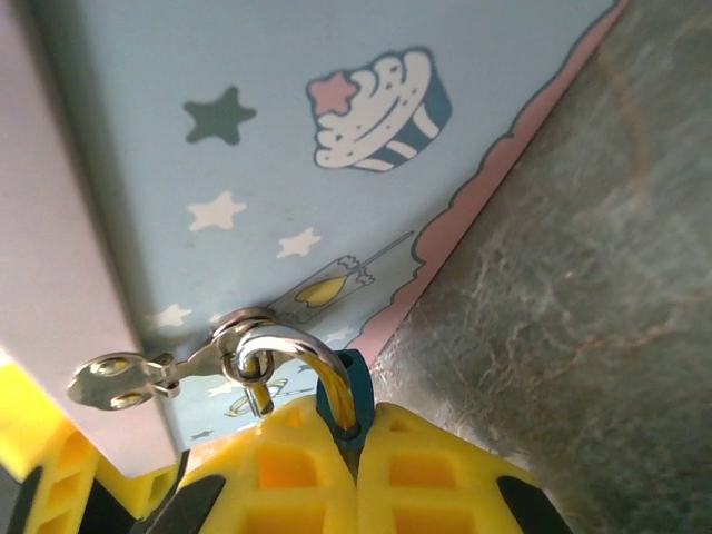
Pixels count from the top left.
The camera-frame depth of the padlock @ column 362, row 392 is 85 mm.
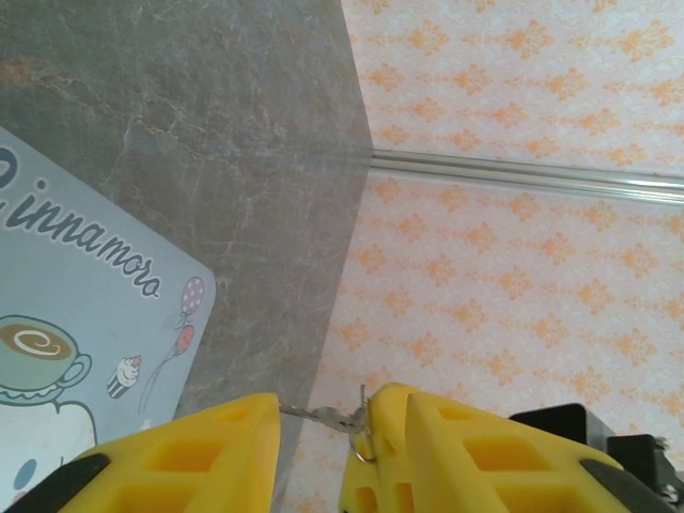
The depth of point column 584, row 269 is 692 mm.
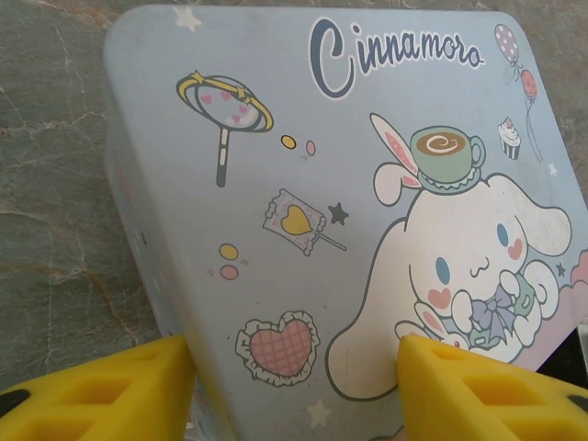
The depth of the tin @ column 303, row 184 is 91 mm.
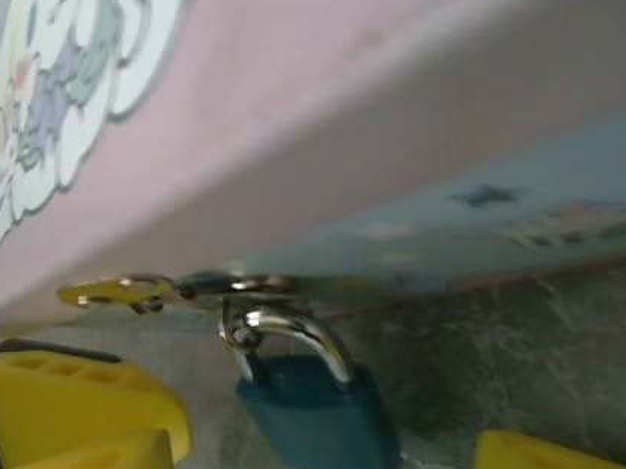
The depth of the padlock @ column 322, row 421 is 95 mm.
